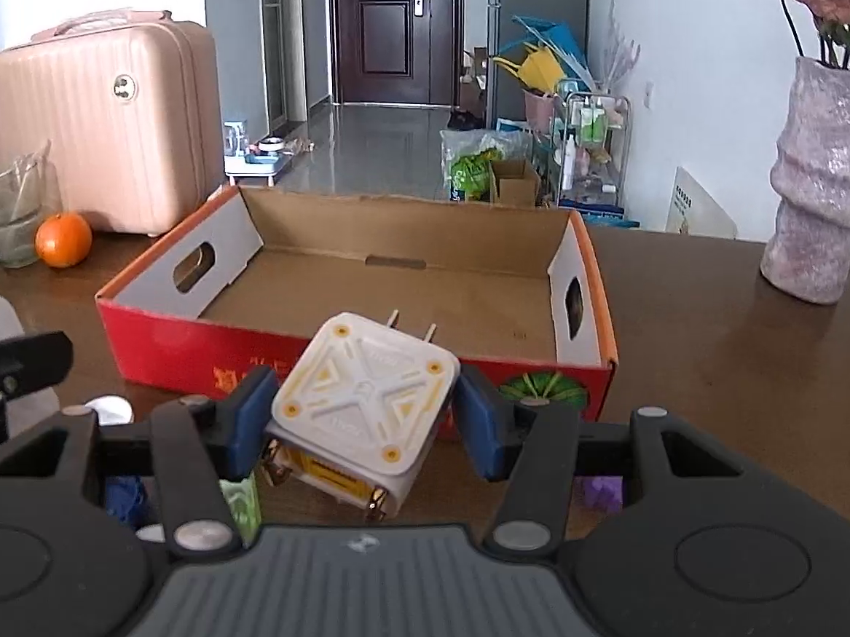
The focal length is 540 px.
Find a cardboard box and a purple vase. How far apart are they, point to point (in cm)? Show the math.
Cardboard box: pixel (515, 178), depth ≈ 241.6 cm
Purple vase: pixel (814, 161), depth ≈ 37.8 cm
Difference across the image ≈ 35.8 cm
Depth difference = 241.6 - 37.8 = 203.8 cm
Straight-line distance = √(difference across the image² + depth difference²) = √(35.8² + 203.8²) = 206.9 cm
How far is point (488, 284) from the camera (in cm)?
48.2
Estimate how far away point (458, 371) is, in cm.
13.0
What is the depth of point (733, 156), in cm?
101.4
